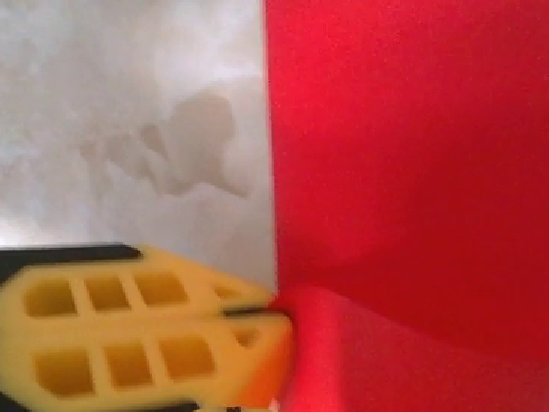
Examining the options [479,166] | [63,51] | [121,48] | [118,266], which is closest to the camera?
[479,166]

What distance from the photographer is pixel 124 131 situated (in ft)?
0.585

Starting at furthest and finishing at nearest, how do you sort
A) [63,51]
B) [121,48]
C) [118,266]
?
1. [63,51]
2. [121,48]
3. [118,266]

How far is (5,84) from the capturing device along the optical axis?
23.0 centimetres

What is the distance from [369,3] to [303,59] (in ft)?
0.062

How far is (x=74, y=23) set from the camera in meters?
0.190

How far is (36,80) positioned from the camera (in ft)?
0.696

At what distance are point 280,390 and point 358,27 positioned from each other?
0.081 meters

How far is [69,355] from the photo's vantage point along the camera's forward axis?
107 millimetres

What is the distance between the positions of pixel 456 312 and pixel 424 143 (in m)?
0.032

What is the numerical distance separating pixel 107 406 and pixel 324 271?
5.5 centimetres

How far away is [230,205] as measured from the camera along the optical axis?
0.491ft

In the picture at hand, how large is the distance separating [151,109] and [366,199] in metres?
0.075

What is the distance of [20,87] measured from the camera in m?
0.222

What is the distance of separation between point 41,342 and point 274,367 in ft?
0.161

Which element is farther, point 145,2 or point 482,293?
point 145,2

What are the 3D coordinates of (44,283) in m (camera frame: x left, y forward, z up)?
(0.047, 0.119, -0.016)

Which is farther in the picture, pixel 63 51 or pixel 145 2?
pixel 63 51

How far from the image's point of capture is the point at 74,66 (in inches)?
7.59

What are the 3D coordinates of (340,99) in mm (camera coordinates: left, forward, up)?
(-13, 123, 22)

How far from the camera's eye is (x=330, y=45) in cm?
12.4

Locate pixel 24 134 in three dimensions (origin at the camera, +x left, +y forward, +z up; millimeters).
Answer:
(97, 224, 28)
